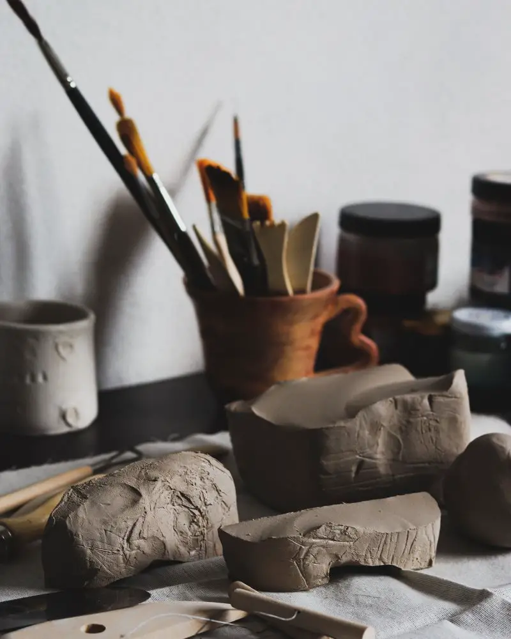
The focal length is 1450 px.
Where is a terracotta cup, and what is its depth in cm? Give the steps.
Pixel: (273, 335)
Endpoints: (204, 348), (365, 317)
Size in the image = √((365 − 204)² + (348 − 317)²) = 164 px
Actual size ≈ 12.4 cm
Distance = focal length × actual size / size in the image = 1450 × 12.4 / 164 = 109.6 cm
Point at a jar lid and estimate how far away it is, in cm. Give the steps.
Pixel: (389, 220)
Endpoints: (339, 217), (439, 222)
Size in the image = √((439 − 339)² + (222 − 217)²) = 100 px
Actual size ≈ 8.4 cm
Distance = focal length × actual size / size in the image = 1450 × 8.4 / 100 = 121.8 cm
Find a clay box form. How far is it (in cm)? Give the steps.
Pixel: (349, 437)
Endpoints: (234, 454), (468, 418)
Size in the image = √((468 − 234)² + (454 − 418)²) = 237 px
Actual size ≈ 15.4 cm
Distance = focal length × actual size / size in the image = 1450 × 15.4 / 237 = 94.2 cm
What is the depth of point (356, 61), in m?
1.262
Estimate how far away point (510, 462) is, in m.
0.910
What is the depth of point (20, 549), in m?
0.897
